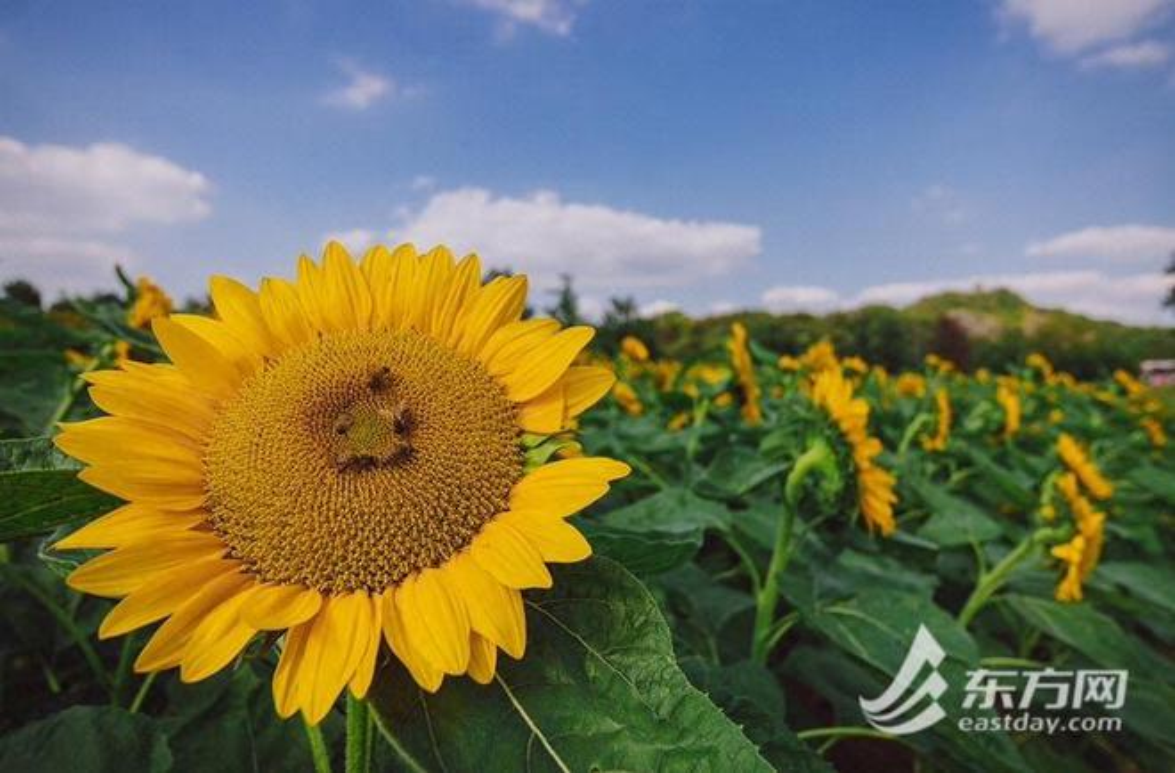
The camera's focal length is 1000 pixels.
Query: I'd like to know the width of the sunflower located at (x=340, y=474). Roughly is fine.
Result: About 217mm, judging by the image.
Query: Is the sunflower center disc located at (x=358, y=460)'s width under 60mm?
Result: No
Query: What is the direct line distance between the sunflower located at (x=340, y=474) and the sunflower center disc located at (x=358, y=460)? Roughly is fine.
Result: Estimated: 8mm.
